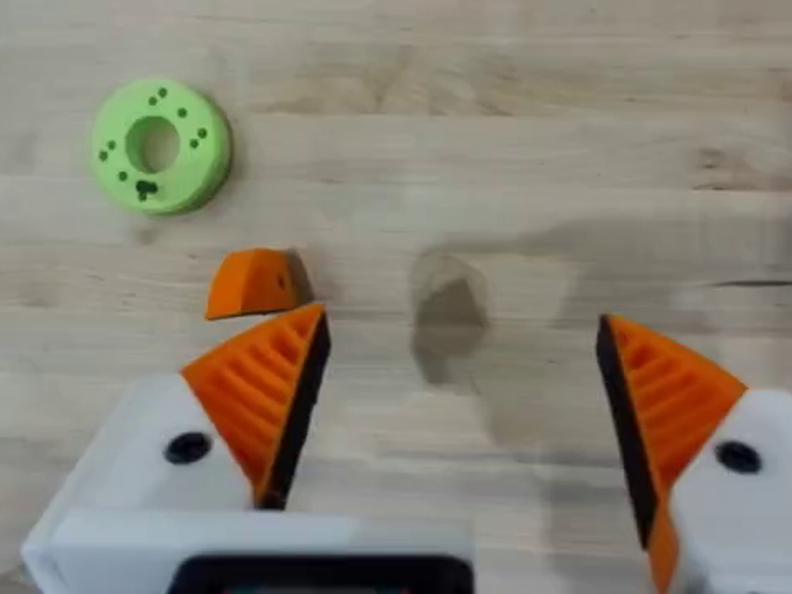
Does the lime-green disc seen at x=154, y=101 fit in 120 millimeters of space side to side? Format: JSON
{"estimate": true}

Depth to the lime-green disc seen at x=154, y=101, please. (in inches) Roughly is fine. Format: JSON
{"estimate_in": 16}

